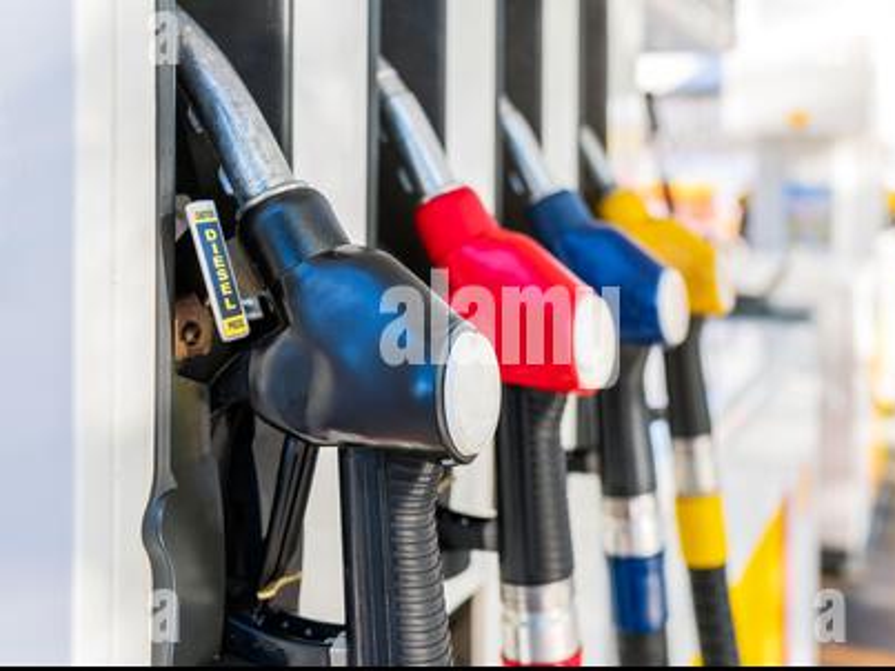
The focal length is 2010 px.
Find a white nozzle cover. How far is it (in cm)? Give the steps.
Pixel: (471, 392)
Endpoints: (469, 456), (471, 329)
Apparent span = sqrt((471 - 469)**2 + (456 - 329)**2) = 127 px
Real span ~ 6.8 cm
Depth = focal length * real span / apparent span = 2010 * 6.8 / 127 = 107.6 cm
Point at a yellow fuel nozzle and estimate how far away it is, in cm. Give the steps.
Pixel: (674, 249)
Endpoints: (609, 192), (733, 303)
Apparent span = sqrt((733 - 609)**2 + (303 - 192)**2) = 166 px
Real span ~ 13.7 cm
Depth = focal length * real span / apparent span = 2010 * 13.7 / 166 = 165.9 cm
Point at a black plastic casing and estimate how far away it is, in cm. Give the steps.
Pixel: (345, 334)
Endpoints: (272, 198), (436, 458)
Apparent span = sqrt((436 - 272)**2 + (458 - 198)**2) = 307 px
Real span ~ 16.5 cm
Depth = focal length * real span / apparent span = 2010 * 16.5 / 307 = 108.0 cm
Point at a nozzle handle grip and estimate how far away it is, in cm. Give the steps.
Pixel: (534, 489)
Endpoints: (529, 389), (536, 583)
Apparent span = sqrt((536 - 529)**2 + (583 - 389)**2) = 194 px
Real span ~ 12.7 cm
Depth = focal length * real span / apparent span = 2010 * 12.7 / 194 = 131.6 cm
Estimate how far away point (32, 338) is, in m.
1.098
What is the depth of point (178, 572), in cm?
118.7
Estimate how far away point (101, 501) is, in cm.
111.7
